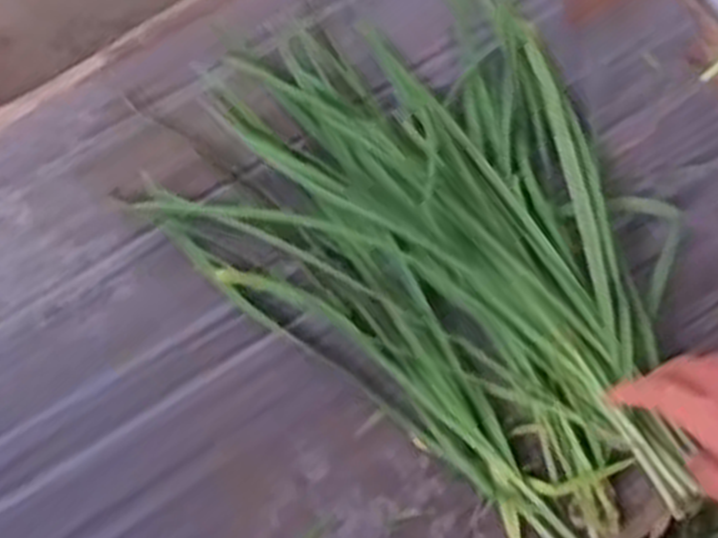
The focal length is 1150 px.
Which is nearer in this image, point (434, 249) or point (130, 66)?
point (434, 249)

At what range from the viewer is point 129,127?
2.264 feet

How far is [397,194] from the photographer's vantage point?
64.8 centimetres

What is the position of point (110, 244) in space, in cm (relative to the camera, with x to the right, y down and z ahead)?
(-14.3, -1.4, 66.9)

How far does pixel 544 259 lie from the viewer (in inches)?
24.67

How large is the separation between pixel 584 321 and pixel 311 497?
172 millimetres

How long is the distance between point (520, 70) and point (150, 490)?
1.050 feet

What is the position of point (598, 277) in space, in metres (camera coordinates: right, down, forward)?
(0.129, 0.005, 0.613)

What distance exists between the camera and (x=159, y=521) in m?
0.612

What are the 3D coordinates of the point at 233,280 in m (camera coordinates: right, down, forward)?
(-0.070, 0.006, 0.644)

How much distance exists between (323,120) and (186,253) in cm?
11.1

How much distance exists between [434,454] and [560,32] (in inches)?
10.41

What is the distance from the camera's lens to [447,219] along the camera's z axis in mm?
633

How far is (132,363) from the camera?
2.127ft

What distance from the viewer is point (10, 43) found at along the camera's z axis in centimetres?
104.9

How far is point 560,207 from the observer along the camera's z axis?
64.0 centimetres

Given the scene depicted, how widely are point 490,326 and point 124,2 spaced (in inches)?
23.35

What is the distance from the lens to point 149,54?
27.88 inches

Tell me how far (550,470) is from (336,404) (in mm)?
121

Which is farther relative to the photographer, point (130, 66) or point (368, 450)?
point (130, 66)

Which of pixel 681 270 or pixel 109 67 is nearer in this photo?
pixel 681 270
